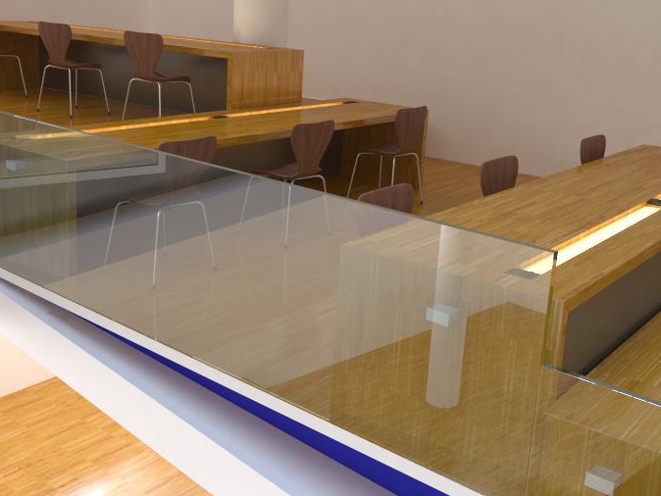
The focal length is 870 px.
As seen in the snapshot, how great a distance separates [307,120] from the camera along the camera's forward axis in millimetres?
5497

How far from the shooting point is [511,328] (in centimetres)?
242

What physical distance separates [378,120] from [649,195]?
2353 mm

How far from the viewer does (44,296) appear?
159 inches

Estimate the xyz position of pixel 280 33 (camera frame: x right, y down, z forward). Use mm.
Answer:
(-385, -1666, 6683)

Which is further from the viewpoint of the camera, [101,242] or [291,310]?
[101,242]

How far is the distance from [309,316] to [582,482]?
1016 millimetres

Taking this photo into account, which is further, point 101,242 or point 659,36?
point 659,36

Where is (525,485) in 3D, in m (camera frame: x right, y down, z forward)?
(0.55, 0.67, 2.48)

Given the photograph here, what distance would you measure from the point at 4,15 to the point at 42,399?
13.0ft

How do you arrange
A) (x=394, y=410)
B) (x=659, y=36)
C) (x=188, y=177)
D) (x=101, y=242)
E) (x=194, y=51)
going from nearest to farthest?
(x=394, y=410) < (x=188, y=177) < (x=101, y=242) < (x=194, y=51) < (x=659, y=36)

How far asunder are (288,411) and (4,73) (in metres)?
5.96

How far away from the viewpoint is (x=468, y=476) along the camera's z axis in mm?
2611

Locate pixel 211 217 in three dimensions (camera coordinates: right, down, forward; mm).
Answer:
(-434, -113, 3167)

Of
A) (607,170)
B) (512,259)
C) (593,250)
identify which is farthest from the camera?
(607,170)

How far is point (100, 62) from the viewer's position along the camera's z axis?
760 cm

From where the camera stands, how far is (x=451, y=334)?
2555mm

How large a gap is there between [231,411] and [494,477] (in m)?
1.30

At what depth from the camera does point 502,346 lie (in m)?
2.45

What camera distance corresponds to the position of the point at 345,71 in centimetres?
824

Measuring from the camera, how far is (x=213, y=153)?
4226mm

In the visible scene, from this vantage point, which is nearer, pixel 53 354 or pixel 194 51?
pixel 53 354

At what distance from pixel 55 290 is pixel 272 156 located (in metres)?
2.50
